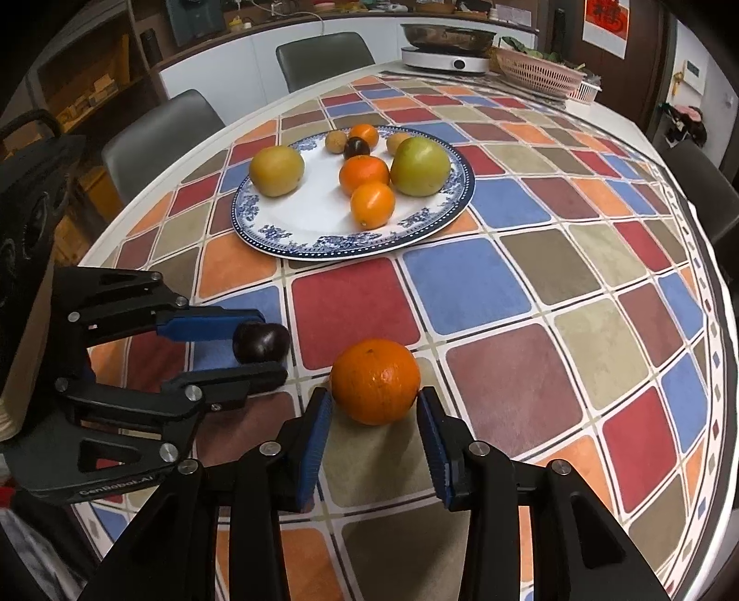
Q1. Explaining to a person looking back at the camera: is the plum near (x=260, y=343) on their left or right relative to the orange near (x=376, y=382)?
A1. right

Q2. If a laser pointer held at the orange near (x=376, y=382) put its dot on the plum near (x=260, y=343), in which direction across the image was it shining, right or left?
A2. left

